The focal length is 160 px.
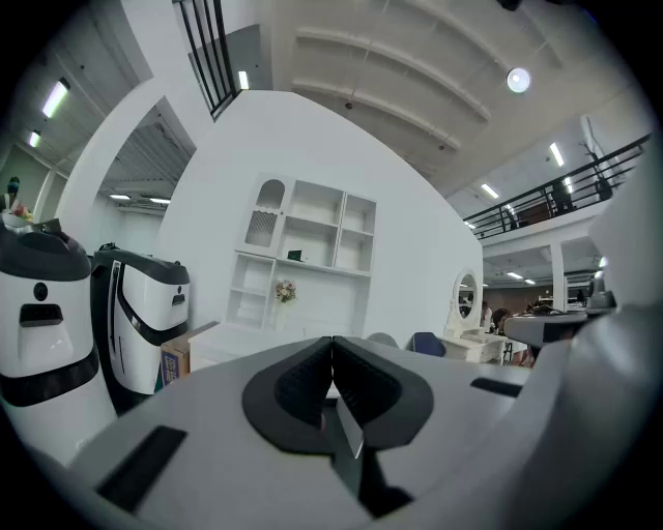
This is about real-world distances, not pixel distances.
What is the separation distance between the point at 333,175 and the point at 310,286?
3.636 ft

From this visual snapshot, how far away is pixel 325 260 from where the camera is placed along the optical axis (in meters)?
1.335

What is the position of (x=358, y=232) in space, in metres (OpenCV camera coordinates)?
(0.219, -0.236, 1.164)

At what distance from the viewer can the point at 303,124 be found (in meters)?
1.490

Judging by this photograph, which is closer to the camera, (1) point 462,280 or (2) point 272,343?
(2) point 272,343

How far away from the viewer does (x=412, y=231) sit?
1.552m

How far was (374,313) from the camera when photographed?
1354 mm

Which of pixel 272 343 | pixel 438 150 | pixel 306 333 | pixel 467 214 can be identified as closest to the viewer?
pixel 272 343

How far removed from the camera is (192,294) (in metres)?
1.076

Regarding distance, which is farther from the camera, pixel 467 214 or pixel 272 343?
pixel 467 214

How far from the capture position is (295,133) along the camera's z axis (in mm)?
1451

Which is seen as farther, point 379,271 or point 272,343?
point 379,271

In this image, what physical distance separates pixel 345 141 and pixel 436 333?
2.453 m

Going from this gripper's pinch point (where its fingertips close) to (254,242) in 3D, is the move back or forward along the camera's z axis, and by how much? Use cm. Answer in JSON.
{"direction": "forward", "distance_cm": 88.5}

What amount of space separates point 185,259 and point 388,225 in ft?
6.402

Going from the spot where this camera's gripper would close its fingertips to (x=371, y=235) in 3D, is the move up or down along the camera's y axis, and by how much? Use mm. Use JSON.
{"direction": "up", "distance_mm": 269}

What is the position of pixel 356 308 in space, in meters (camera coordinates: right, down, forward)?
(0.225, 0.385, 1.271)

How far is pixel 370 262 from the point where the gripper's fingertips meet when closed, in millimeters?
1090

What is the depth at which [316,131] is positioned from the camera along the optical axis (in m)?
1.504

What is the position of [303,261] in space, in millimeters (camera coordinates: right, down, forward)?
(-184, -13, 1048)

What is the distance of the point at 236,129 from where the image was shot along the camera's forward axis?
133.6 cm

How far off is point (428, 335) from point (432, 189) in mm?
1798

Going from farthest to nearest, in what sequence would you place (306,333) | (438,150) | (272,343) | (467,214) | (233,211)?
(467,214) → (438,150) → (233,211) → (306,333) → (272,343)

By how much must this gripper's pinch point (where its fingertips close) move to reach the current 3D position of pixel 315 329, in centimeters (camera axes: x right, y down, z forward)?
(-12.9, 50.0, 112.6)

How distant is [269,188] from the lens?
1064mm

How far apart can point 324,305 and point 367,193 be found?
1.182 m

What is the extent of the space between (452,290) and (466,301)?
40.0 cm
